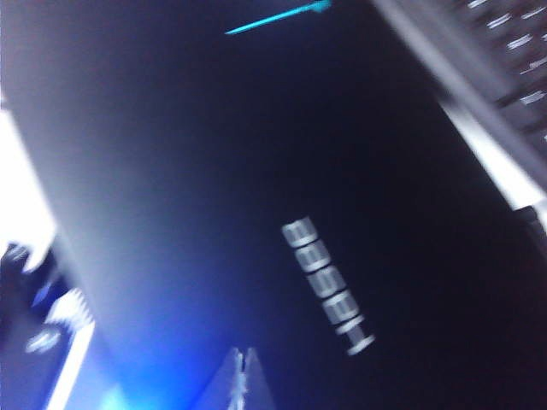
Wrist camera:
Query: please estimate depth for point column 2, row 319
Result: The depth is 17.3 centimetres.
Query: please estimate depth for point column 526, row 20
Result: The depth is 25.0 centimetres.
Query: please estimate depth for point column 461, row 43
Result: The depth is 25.5 centimetres.
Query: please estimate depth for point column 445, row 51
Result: The depth is 25.7 centimetres.
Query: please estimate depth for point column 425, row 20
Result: The depth is 26.2 centimetres.
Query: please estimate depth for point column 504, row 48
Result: The depth is 25.0 centimetres.
